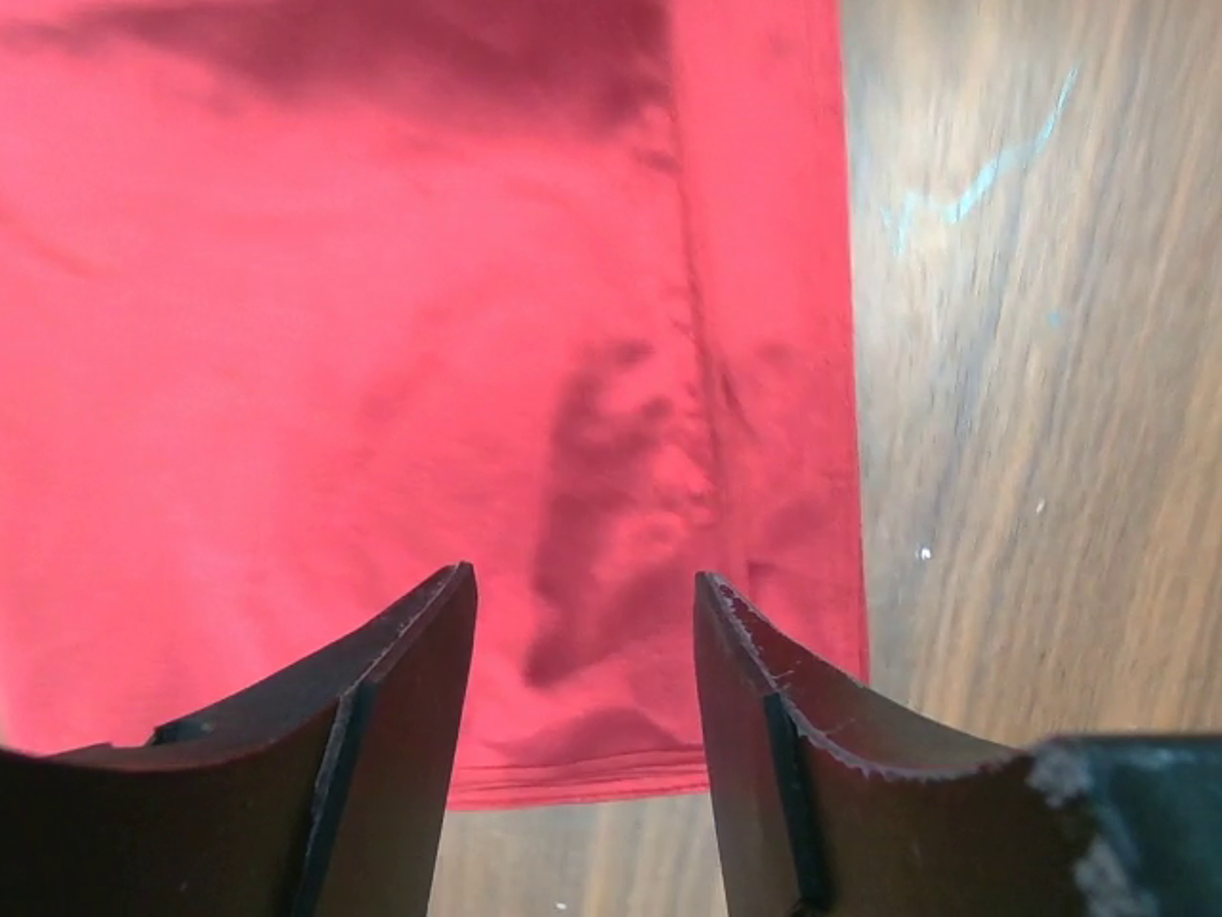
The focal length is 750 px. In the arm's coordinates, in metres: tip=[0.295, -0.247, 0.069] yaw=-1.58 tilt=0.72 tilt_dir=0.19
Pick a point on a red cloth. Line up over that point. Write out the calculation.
Red cloth: pixel (388, 291)
Going straight down, the gripper lands at: (623, 528)
Offset right in the image ≈ -0.063 m
Offset up in the image ≈ 0.062 m
Image right, in the arm's axes = (cos(yaw), sin(yaw)) = (cos(-1.58), sin(-1.58)) = (-0.009, -1.000)
Image up, in the arm's axes = (-sin(yaw), cos(yaw)) = (1.000, -0.009)
Move = offset right · image right + offset up · image up = -0.063 · (-0.009, -1.000) + 0.062 · (1.000, -0.009) = (0.063, 0.062) m
Goal = tip + move = (0.295, -0.247) + (0.063, 0.062) = (0.358, -0.185) m
Length of the move = √(0.063² + 0.062²) = 0.088 m
Already lined up (within 0.02 m)? 0.088 ≥ 0.02, so no
